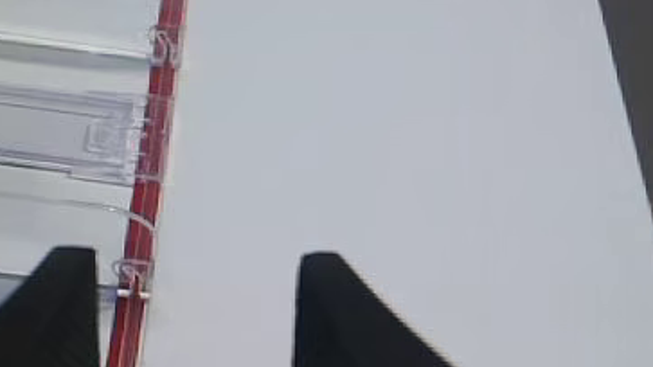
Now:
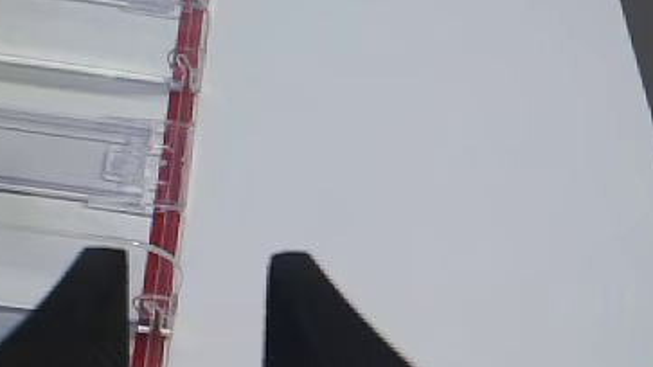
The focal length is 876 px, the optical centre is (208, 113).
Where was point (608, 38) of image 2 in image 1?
[580, 14]
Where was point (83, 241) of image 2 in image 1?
[66, 210]
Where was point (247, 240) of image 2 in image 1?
[230, 213]
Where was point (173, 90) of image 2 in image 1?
[154, 66]
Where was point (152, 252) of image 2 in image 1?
[132, 220]
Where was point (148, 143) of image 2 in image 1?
[130, 116]
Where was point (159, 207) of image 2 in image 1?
[139, 177]
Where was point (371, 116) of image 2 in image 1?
[346, 89]
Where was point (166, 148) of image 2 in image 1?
[147, 121]
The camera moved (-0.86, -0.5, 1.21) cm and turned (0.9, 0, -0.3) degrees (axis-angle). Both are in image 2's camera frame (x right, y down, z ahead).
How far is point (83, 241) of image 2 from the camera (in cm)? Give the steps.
Same point in image 1: (66, 210)
Lens distortion: small
Corrected for the turn = (66, 210) rotated by (-0.9, 0, 0.3) degrees = (65, 223)
Disparity in x = 65 − 83 = -18 px
Pixels from centre = 65 − 208 = -143 px
Depth = (focal length × move right − pixels from centre × move ahead) ÷ disparity = (876 × (-0.86) − (-143) × 1.21) ÷ (-18) = (-753.36 − (-173.03)) ÷ (-18) = -580.33 ÷ (-18) = 32.2 cm
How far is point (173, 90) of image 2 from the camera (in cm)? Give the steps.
Same point in image 1: (154, 66)
Lens distortion: small
Corrected for the turn = (154, 66) rotated by (-0.9, 0, 0.3) degrees = (154, 80)
Disparity in x = 154 − 173 = -19 px
Pixels from centre = 154 − 208 = -54 px
Depth = (focal length × move right − pixels from centre × move ahead) ÷ disparity = (876 × (-0.86) − (-54) × 1.21) ÷ (-19) = (-753.36 − (-65.34)) ÷ (-19) = -688.02 ÷ (-19) = 36.2 cm
